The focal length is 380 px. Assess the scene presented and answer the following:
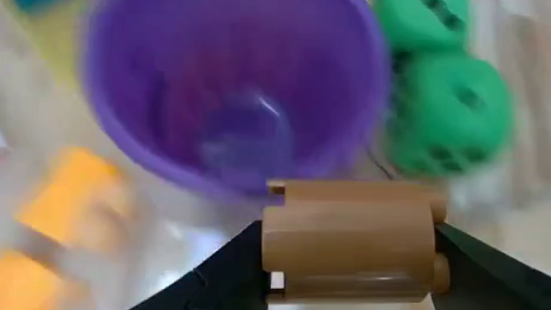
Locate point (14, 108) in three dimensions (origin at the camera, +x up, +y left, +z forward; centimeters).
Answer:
(3.8, 21.2, 34.0)

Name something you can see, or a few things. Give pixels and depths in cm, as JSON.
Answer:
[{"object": "orange brick", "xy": [70, 197], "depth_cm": 28.4}]

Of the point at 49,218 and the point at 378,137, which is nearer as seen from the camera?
the point at 49,218

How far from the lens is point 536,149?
365mm

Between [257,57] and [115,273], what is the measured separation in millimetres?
196

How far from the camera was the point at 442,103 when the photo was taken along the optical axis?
0.276 metres

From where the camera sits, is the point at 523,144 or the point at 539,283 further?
the point at 523,144

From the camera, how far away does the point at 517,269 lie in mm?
68

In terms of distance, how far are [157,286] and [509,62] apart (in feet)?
1.369

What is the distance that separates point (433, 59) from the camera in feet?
0.965

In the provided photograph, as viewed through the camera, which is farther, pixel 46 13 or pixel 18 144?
pixel 46 13

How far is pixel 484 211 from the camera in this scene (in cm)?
33.5

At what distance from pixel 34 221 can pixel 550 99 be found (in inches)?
19.23

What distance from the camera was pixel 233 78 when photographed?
32.6cm

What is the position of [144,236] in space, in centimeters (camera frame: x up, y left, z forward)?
(-6.3, 10.0, 30.5)

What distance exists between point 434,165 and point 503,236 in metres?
0.104

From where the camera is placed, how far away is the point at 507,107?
28.0 cm

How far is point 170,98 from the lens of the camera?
29.0 cm
